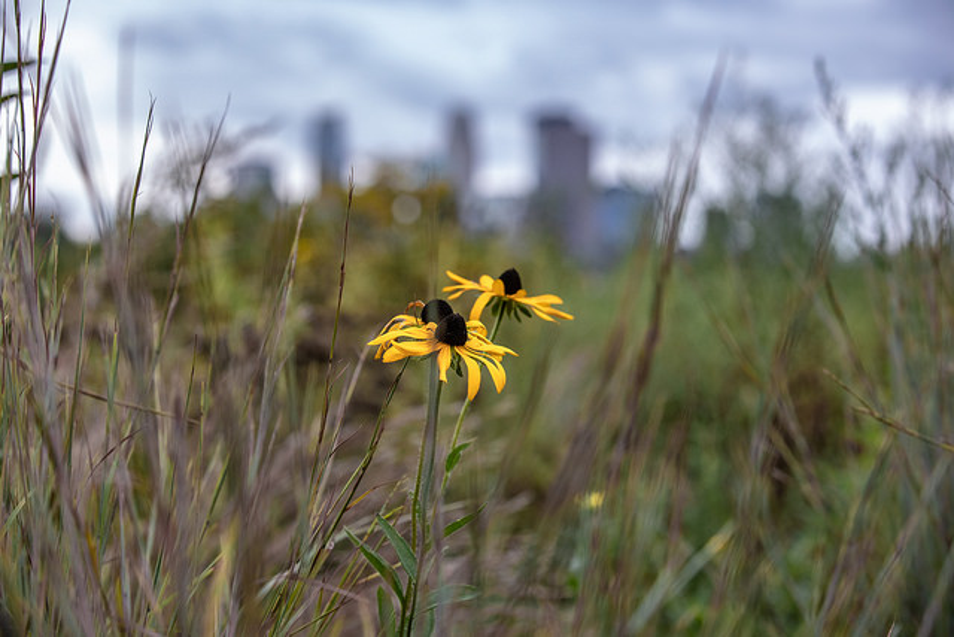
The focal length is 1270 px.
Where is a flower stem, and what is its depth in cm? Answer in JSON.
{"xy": [468, 402], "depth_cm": 65.3}
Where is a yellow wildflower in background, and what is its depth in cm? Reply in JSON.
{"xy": [506, 296], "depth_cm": 72.6}
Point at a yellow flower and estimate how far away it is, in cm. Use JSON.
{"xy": [444, 343], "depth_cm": 66.3}
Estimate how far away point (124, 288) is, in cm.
56.1
